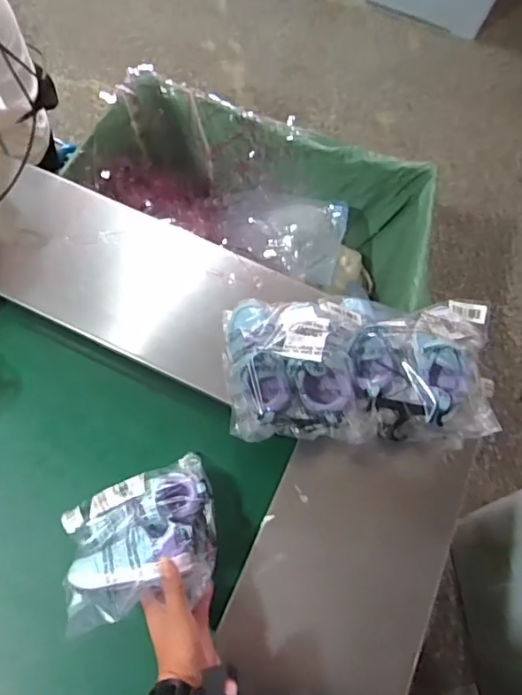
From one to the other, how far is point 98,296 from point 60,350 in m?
0.132

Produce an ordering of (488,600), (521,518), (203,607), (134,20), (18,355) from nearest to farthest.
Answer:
1. (203,607)
2. (18,355)
3. (521,518)
4. (488,600)
5. (134,20)

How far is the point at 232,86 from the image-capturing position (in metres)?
2.088

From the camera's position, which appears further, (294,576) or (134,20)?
(134,20)

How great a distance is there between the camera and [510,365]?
70.49 inches

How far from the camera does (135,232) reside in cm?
90.0

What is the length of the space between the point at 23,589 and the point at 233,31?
2.200 metres

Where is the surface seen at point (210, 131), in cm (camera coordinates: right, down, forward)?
(-11.8, -49.5, 123.4)

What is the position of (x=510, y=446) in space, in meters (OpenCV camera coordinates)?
(0.755, 0.301, 1.671)

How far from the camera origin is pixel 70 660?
0.706 meters

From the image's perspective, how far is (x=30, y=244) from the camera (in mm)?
941

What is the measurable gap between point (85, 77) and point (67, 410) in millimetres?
1700

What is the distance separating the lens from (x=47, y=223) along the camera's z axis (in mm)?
946

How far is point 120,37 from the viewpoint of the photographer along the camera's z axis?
2.098m

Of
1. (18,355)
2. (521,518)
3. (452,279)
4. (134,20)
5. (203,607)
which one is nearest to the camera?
(203,607)

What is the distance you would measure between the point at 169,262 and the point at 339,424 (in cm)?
40.3

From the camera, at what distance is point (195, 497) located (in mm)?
701

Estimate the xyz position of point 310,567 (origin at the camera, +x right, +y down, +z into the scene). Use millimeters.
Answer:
(66, 291, 710)

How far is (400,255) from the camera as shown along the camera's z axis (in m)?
1.179

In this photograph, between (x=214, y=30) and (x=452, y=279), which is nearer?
(x=452, y=279)

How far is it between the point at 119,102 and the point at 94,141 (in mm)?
105

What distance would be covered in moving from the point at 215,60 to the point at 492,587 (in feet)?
6.651

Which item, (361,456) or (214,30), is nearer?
(361,456)
